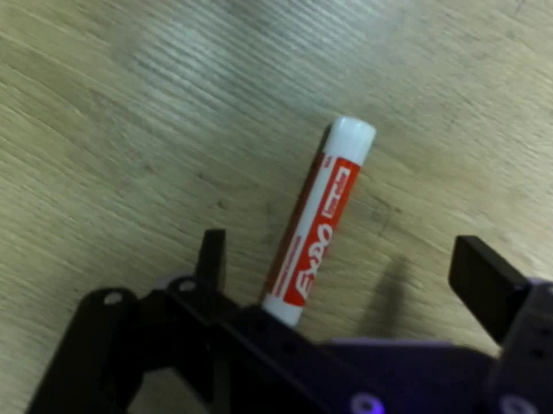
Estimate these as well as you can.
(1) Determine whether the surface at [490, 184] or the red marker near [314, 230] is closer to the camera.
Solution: red marker near [314, 230]
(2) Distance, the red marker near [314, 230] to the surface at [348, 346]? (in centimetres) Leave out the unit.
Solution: 8.4
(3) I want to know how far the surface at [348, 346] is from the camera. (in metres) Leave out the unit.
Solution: 0.096
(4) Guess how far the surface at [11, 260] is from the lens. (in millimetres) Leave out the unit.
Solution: 171
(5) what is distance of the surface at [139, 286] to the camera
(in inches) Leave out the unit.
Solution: 7.1
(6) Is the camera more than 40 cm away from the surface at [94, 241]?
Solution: No
